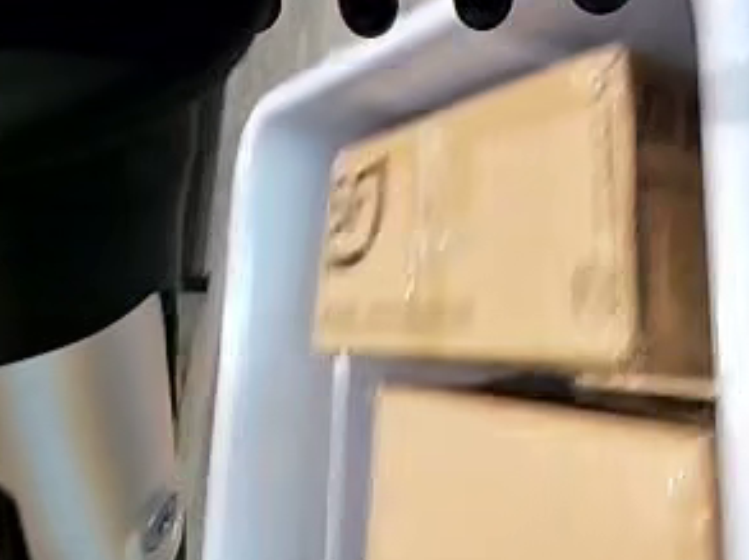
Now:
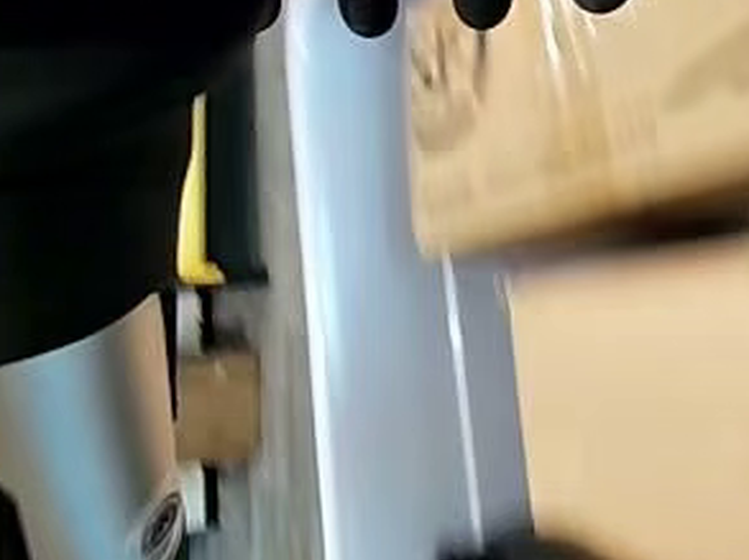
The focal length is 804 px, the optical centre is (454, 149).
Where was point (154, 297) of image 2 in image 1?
on the gripper
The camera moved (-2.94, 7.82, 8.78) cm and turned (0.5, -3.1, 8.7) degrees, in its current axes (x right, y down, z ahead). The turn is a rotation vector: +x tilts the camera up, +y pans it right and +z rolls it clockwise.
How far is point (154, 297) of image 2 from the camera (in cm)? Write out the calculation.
In image 1: it moves with the camera, so can't triangulate
Estimated depth ~ 6.9 cm
